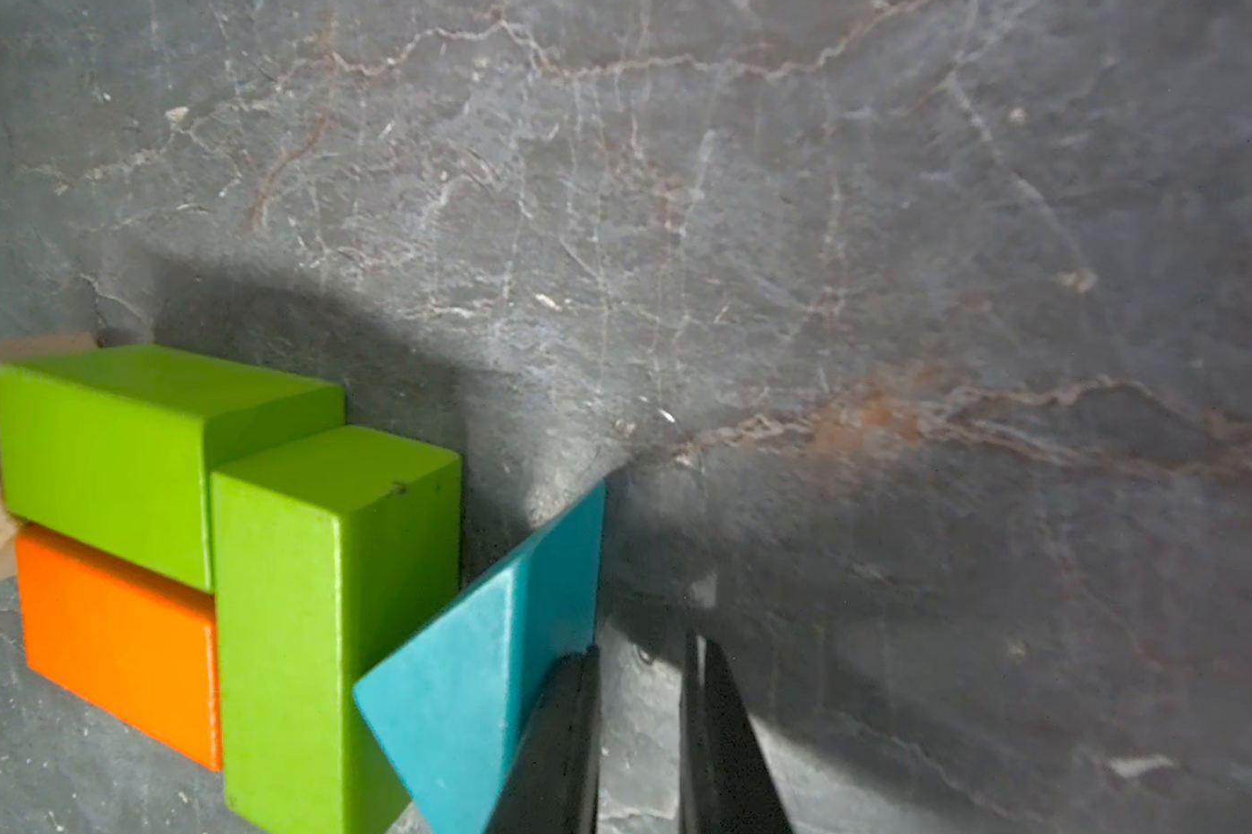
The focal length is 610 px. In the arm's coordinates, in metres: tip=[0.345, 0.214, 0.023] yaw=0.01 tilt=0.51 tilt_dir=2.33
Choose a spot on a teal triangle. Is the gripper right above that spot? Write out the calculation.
Teal triangle: pixel (481, 678)
Going straight down, the gripper lands at: (679, 659)
Error right in the picture ≈ -0.019 m
Error up in the picture ≈ 0.011 m (measured parallel to the ground, though from here the point appears below the landing spot)
Picture right, in the arm's axes = (cos(yaw), sin(yaw)) = (cos(0.01), sin(0.01)) = (1.000, 0.010)
Picture up, in the arm's axes = (-sin(yaw), cos(yaw)) = (-0.010, 1.000)
Move = error right × picture right + error up × picture up = -0.019 × (1.000, 0.010) + 0.011 × (-0.010, 1.000) = (-0.019, 0.011) m
Goal = tip + move = (0.345, 0.214) + (-0.019, 0.011) = (0.326, 0.225) m
Length of the move = √((-0.019)² + 0.011²) = 0.022 m
Lined up (within 0.02 m)? 0.022 ≥ 0.02, so no
